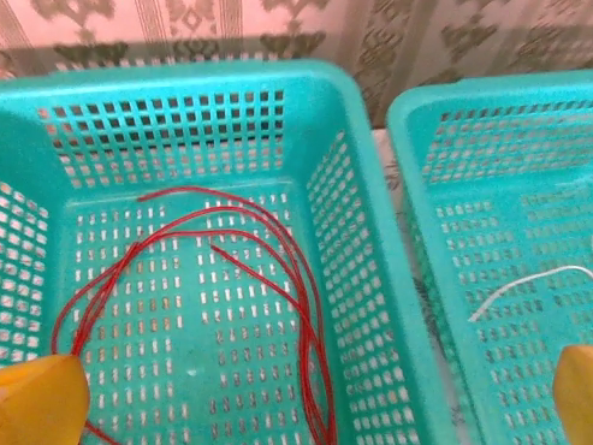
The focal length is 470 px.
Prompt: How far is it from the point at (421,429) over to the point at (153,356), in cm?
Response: 18.9 cm.

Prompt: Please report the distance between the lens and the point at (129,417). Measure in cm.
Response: 31.7 cm.

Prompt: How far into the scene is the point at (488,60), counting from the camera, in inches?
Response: 15.5 in.

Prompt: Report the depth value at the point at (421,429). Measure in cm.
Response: 23.8 cm.

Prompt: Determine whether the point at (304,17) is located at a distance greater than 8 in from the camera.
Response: Yes.

